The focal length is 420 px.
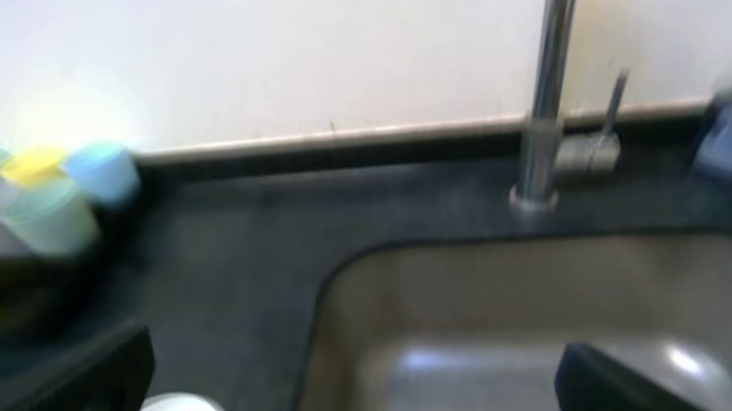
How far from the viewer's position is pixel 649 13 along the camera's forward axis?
1.463ft

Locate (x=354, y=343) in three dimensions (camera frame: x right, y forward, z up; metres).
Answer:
(-0.013, 0.459, -0.153)

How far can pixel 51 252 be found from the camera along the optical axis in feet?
1.417

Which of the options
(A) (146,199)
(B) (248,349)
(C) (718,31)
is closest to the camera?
(B) (248,349)

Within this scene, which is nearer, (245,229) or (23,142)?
(245,229)

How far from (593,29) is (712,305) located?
1.031 feet

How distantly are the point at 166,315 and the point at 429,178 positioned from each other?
0.330 metres

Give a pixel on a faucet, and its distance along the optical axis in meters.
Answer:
[548,89], 0.395 meters

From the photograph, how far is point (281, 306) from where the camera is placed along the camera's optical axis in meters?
0.392

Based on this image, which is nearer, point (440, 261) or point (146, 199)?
point (440, 261)

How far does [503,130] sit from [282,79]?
0.271 meters

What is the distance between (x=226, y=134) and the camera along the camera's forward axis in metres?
0.543

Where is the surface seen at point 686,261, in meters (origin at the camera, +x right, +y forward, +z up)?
(0.325, 0.430, -0.057)

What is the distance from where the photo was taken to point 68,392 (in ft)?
0.225

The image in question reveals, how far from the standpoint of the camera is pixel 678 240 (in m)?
0.420

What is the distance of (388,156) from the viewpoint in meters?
0.536

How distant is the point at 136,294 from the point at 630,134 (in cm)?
59.3

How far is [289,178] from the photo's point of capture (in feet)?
1.842
